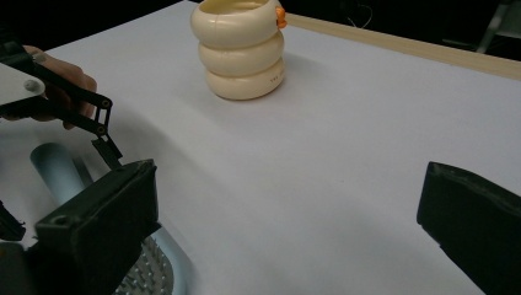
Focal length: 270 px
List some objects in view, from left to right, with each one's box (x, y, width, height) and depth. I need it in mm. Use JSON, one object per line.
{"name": "light blue hairbrush", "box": [31, 143, 156, 152], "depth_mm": 187}
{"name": "cream ribbed cup", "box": [190, 0, 94, 100], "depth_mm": 278}

